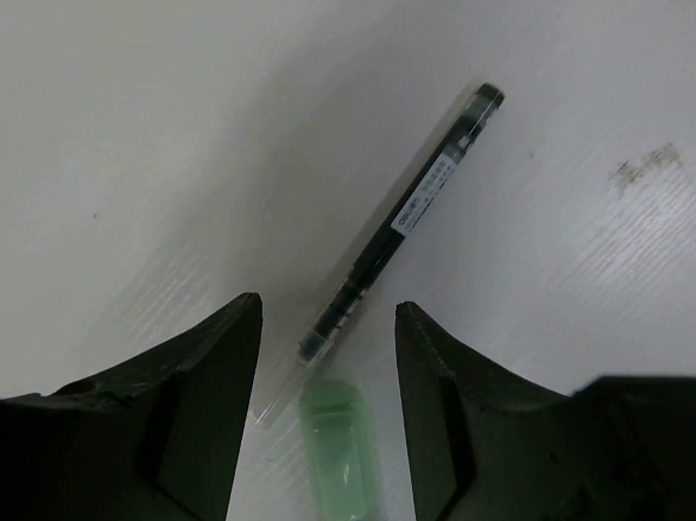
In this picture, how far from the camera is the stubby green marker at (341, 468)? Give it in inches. 6.9
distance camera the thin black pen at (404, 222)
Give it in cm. 16.3
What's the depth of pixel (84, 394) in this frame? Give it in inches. 2.8
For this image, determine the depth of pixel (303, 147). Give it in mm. 161
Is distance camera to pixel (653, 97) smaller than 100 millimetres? No
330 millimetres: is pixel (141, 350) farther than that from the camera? No
